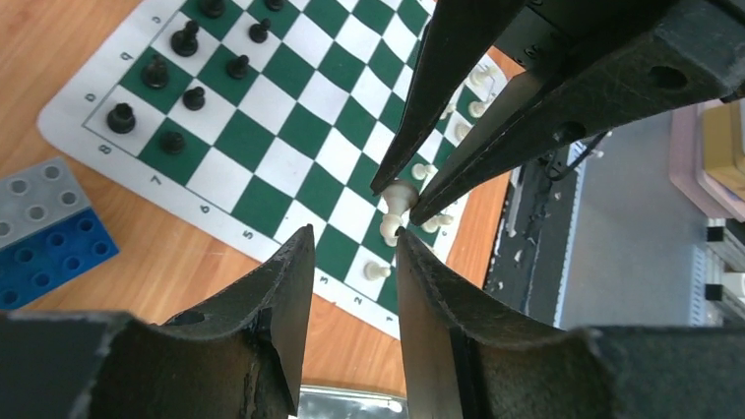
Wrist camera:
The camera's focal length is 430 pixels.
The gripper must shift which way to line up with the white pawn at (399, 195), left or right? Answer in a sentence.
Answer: Relative to the gripper, the white pawn at (399, 195) is on the right.
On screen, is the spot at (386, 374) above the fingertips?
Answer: No.
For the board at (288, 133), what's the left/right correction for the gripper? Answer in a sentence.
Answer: For the fingers to line up with the board at (288, 133), the hand should shift 5.7 centimetres left.
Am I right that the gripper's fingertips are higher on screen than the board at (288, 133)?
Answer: No.
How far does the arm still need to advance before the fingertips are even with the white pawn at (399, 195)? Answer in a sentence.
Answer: The remaining forward travel before the fingers are even with the white pawn at (399, 195) is 3.4 centimetres.
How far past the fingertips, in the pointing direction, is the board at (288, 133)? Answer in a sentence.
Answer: Ignoring sideways offset, the board at (288, 133) is ahead of the fingertips along the approach axis by 17.3 centimetres.
